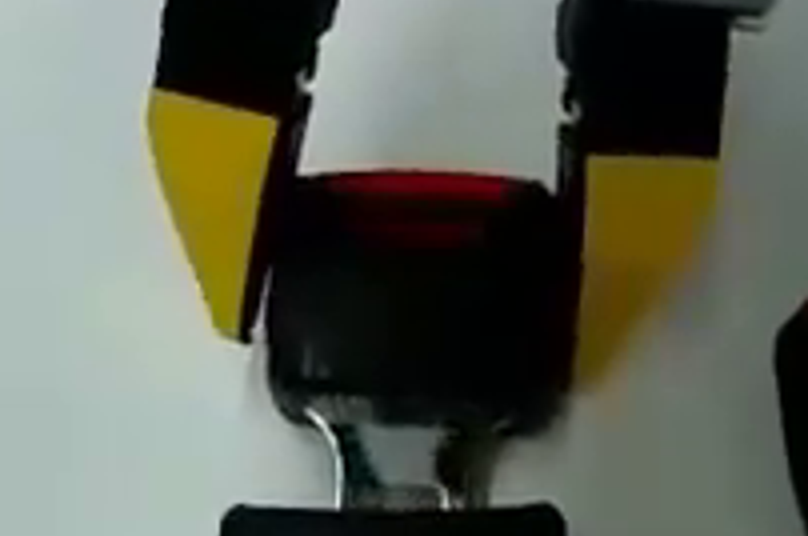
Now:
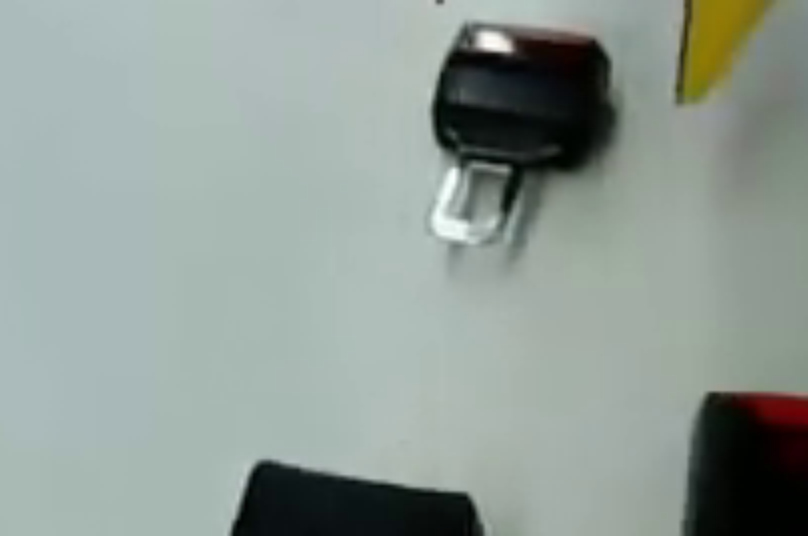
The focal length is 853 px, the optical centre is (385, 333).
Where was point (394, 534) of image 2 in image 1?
out of view
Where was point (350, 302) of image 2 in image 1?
hidden
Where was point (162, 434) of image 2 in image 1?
[60, 457]
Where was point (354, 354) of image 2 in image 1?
hidden
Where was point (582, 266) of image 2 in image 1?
hidden
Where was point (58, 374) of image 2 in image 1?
out of view
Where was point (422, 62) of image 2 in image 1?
out of view
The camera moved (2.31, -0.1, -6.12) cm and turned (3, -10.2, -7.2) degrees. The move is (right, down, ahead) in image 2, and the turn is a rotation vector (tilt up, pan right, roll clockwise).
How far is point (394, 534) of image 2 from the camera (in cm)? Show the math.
Match in image 1: out of view, so can't triangulate
Depth ≈ 17.0 cm
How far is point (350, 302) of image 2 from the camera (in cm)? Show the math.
Match in image 1: hidden, so can't triangulate
Depth ≈ 24.5 cm
